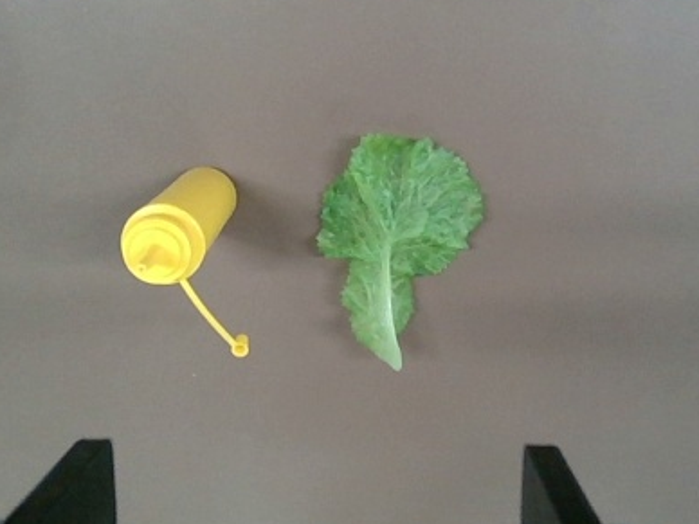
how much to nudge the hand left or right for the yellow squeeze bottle Best guess: 9.8 cm to the left.
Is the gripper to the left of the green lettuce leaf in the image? Yes.
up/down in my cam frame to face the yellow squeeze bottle Camera frame says up.
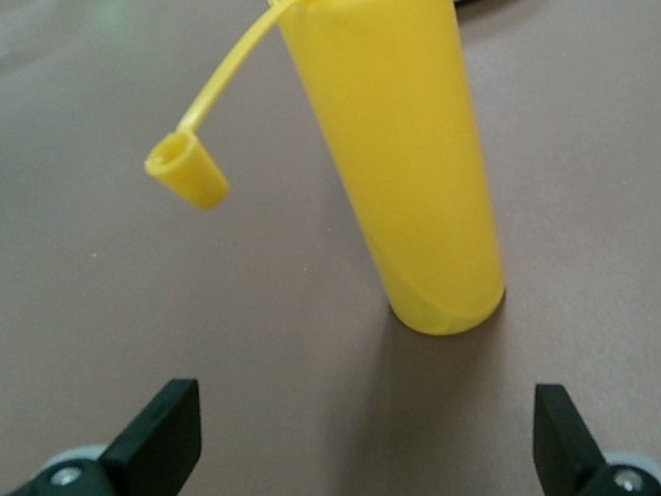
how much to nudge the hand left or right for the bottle Best guess: 0.2 cm to the right.
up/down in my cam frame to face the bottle Camera frame says up.
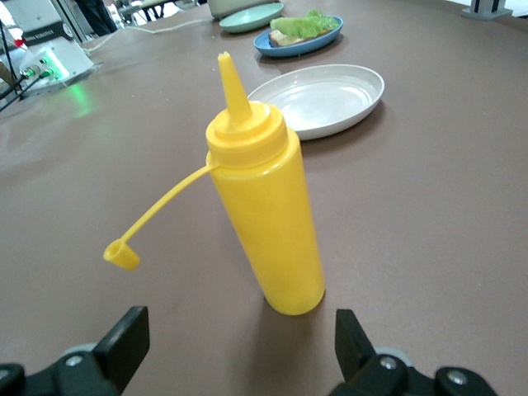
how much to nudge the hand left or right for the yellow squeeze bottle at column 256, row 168 Best guess: 0.6 cm to the right.
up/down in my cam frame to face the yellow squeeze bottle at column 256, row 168 Camera frame says up.
